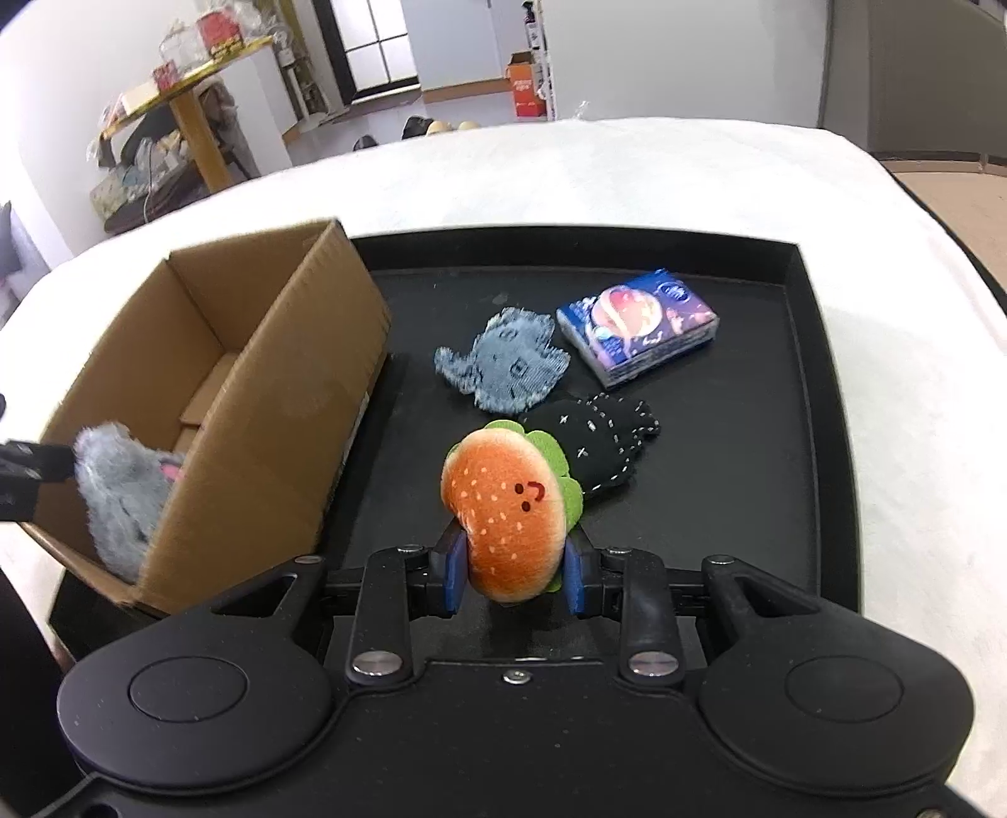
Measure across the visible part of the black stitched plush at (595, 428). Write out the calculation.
Physical size ≈ 4.4 cm
Edges: (569, 398), (632, 470)
Size in pixels = √((632 − 569)² + (470 − 398)²) = 96 px
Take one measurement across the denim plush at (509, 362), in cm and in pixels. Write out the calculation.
Physical size ≈ 5.7 cm
Edges: (460, 392), (553, 336)
Size in pixels = √((553 − 460)² + (392 − 336)²) = 109 px
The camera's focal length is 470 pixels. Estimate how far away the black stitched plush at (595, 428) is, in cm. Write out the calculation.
Distance from the camera = focal length × physical size / size in pixels = 470 × 4.4 / 96 = 21.5 cm
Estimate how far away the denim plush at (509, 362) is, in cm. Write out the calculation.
Distance from the camera = focal length × physical size / size in pixels = 470 × 5.7 / 109 = 24.6 cm
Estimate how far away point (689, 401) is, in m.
0.221
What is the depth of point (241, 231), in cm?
48.4
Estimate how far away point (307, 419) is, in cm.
18.9
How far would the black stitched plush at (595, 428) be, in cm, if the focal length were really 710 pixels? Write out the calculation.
Distance from the camera = focal length × physical size / size in pixels = 710 × 4.4 / 96 = 32.5 cm
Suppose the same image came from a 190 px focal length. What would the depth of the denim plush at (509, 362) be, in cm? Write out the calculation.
Distance from the camera = focal length × physical size / size in pixels = 190 × 5.7 / 109 = 9.9 cm
